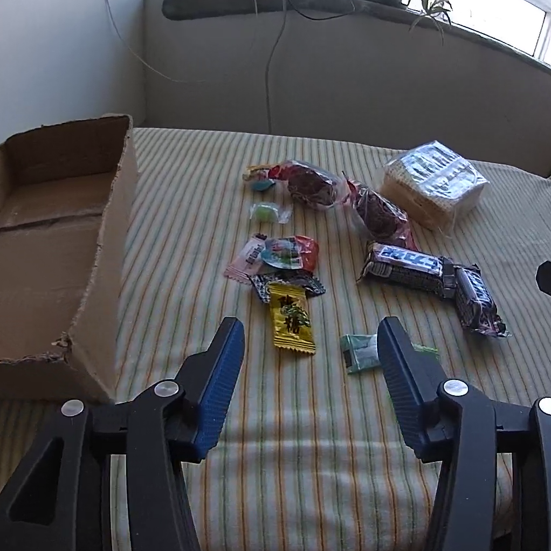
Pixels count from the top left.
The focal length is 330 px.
width across the yellow packet at (291,325) - 0.9 in
larger camera distance the yellow packet at (291,325) or the box at (43,206) - The box
